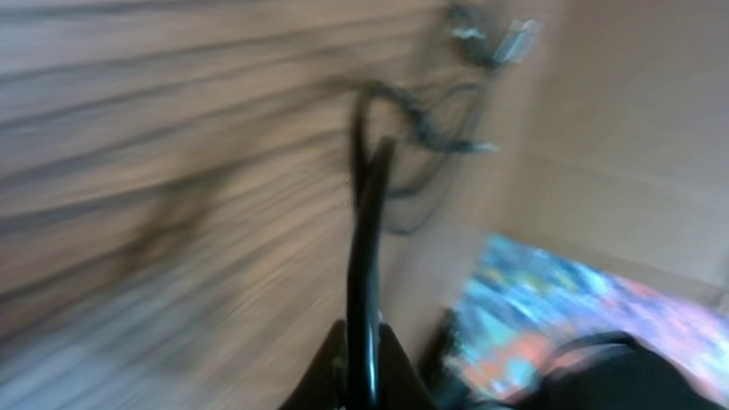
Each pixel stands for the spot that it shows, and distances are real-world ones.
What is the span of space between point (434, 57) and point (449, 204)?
16.3 cm

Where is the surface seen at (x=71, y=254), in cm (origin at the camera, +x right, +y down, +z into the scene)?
(-5.3, 0.9, 6.7)

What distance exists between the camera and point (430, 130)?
0.23 metres

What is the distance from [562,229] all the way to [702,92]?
342mm

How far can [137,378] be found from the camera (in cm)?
8.9

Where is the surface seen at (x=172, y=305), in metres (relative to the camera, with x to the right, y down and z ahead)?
(-0.047, 0.024, 0.091)

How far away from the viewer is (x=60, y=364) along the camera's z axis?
0.235ft

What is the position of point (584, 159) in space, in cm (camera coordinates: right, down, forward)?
(44.2, -9.2, 74.7)

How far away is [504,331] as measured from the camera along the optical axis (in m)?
1.04

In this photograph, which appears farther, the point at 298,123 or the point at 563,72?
the point at 563,72

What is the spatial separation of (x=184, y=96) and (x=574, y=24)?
79.6 centimetres

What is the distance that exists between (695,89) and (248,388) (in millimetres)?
820

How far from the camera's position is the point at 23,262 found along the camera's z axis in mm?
61

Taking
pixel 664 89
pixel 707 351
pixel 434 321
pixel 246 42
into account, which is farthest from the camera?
pixel 707 351

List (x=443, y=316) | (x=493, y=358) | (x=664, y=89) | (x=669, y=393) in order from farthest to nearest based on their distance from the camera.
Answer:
(x=493, y=358), (x=664, y=89), (x=443, y=316), (x=669, y=393)

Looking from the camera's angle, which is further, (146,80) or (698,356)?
(698,356)

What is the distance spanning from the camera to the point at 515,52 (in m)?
0.38

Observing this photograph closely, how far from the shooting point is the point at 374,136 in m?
0.16

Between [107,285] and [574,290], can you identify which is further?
[574,290]

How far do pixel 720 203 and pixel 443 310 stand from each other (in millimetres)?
573

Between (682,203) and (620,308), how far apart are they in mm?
286

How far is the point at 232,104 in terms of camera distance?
89mm

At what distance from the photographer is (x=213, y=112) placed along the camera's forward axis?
0.09 metres
